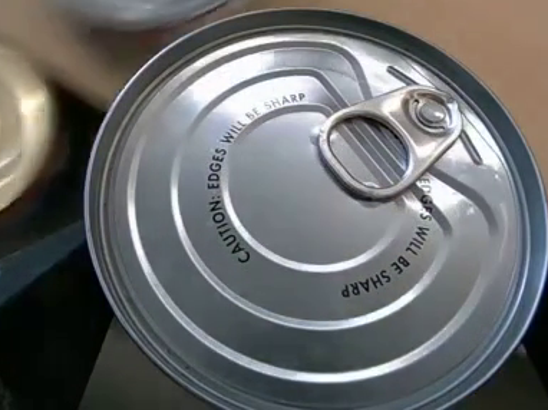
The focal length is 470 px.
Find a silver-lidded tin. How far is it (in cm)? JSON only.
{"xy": [320, 242], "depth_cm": 8.6}
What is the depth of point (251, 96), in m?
0.097
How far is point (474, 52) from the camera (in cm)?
22.6
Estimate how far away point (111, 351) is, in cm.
21.7
